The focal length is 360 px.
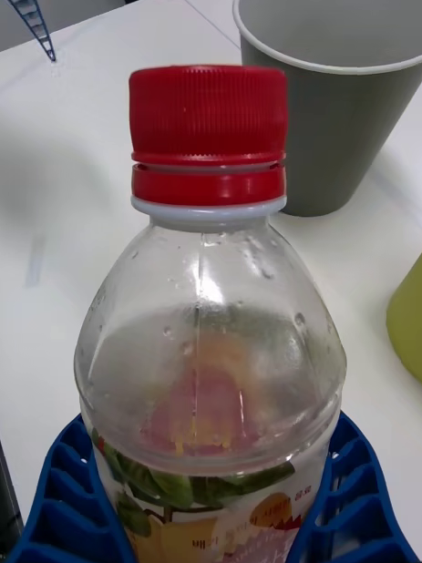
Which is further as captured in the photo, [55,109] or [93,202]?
[55,109]

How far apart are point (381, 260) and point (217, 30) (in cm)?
57.1

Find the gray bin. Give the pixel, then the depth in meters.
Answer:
[329, 90], 0.305 meters

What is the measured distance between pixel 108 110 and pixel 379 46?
1.394 feet

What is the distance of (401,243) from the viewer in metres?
0.474

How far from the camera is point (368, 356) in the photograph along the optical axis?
40.8 cm

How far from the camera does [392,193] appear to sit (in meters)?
0.512

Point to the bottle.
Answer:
(211, 354)

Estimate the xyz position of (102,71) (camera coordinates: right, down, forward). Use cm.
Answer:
(-20.5, -39.7, 67.0)

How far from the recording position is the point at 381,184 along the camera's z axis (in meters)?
0.519

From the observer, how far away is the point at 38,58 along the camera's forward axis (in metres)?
0.700

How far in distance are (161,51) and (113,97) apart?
0.151m

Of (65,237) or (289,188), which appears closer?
(289,188)

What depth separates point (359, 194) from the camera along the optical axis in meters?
0.513

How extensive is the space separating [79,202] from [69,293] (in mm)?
149

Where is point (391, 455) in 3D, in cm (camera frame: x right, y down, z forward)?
(18.3, 17.8, 36.0)

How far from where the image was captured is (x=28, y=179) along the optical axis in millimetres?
552

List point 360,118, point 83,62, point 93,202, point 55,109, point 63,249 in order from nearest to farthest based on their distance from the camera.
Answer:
point 360,118
point 63,249
point 93,202
point 55,109
point 83,62

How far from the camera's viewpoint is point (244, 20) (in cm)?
36.9
